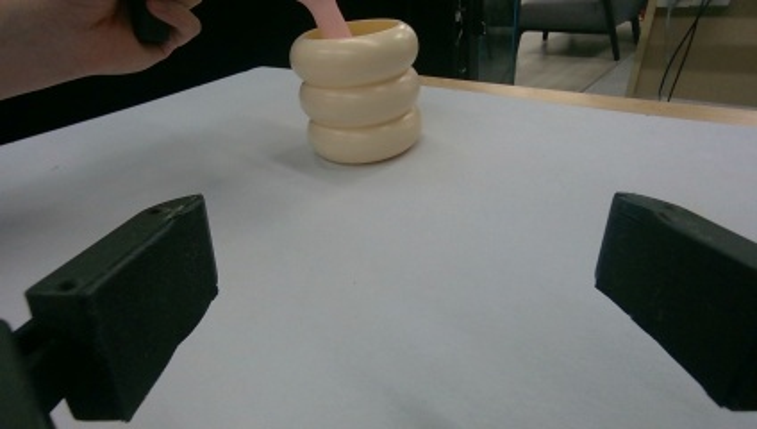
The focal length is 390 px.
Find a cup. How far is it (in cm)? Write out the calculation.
Position in the image: (359, 88)
Edge pixels: (300, 100), (420, 83)
Size in the image = sqrt((420 - 300)**2 + (100 - 83)**2) = 121 px
Physical size ~ 9.7 cm
Depth = focal length * physical size / size in the image = 390 * 9.7 / 121 = 31.3 cm
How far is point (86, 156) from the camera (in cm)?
41.6
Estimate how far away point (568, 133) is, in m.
0.333
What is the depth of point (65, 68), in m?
0.281
